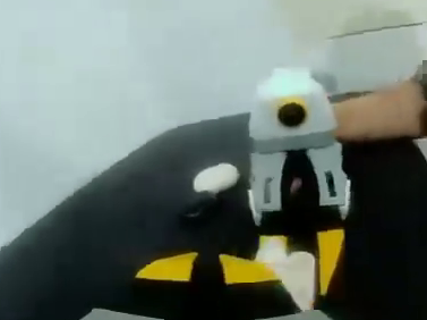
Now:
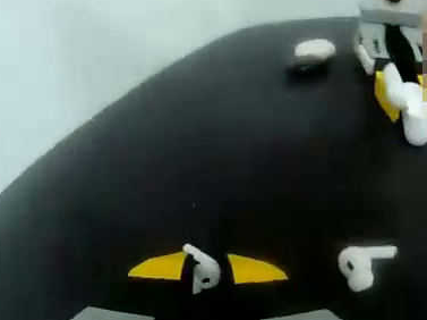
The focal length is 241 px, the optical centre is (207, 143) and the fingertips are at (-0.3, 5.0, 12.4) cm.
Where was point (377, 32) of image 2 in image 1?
[274, 167]
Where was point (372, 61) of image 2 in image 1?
[258, 216]
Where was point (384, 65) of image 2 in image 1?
[270, 218]
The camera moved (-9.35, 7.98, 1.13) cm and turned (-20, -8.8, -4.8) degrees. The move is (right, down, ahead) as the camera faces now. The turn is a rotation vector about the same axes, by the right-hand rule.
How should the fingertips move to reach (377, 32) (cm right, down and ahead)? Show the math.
Same point in image 1: (274, 167)
Lens distortion: too large to triangulate
Depth by eye: about 19.6 cm
Right of the camera: about 19.0 cm
Down from the camera: about -12.3 cm
Offset = (right, down, depth) - fingertips = (19.0, -12.3, 19.6) - (-0.3, 5.0, 12.4) = (19.3, -17.3, 7.2) cm
Is that point where the fingertips would close? no
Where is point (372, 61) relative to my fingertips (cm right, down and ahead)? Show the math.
Same point in image 1: (258, 216)
Lens distortion: too large to triangulate
Depth by eye: about 19.2 cm
Right of the camera: about 16.8 cm
Down from the camera: about -8.3 cm
Offset = (right, down, depth) - fingertips = (16.8, -8.3, 19.2) - (-0.3, 5.0, 12.4) = (17.1, -13.3, 6.8) cm
Is that point where the fingertips would close? no
